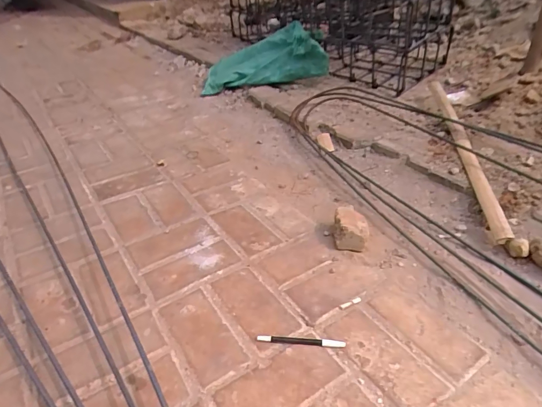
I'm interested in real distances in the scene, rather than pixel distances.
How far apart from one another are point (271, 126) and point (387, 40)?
71.4 centimetres

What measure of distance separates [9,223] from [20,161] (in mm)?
366

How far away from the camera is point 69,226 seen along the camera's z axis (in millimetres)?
931

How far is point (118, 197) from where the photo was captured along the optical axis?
40.87 inches

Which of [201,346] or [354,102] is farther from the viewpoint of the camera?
[354,102]

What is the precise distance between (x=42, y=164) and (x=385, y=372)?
1.16 m

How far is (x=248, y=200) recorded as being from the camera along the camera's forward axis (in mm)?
1013

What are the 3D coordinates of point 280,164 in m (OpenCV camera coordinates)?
(0.029, -0.120, 1.175)

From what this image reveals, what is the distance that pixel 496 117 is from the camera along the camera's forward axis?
111.1cm

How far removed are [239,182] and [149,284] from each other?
0.42 m

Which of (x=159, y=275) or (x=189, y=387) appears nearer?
(x=189, y=387)

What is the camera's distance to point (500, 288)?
0.73 m

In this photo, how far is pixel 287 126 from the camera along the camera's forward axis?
1335mm

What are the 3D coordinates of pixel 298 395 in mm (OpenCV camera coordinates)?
(40, 285, 567)

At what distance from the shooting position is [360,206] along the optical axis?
0.96 m

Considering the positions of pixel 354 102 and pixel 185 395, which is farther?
pixel 354 102

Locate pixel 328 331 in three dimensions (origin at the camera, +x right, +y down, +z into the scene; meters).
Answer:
(0.099, 0.221, 0.660)

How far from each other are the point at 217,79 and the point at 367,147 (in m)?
0.85

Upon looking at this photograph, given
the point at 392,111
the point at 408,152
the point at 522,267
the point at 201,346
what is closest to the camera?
the point at 201,346

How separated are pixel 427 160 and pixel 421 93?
494 millimetres

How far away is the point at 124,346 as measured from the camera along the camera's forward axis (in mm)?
644

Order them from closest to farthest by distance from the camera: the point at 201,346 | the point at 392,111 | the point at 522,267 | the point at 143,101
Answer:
the point at 201,346 → the point at 522,267 → the point at 392,111 → the point at 143,101

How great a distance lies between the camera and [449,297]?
2.353ft
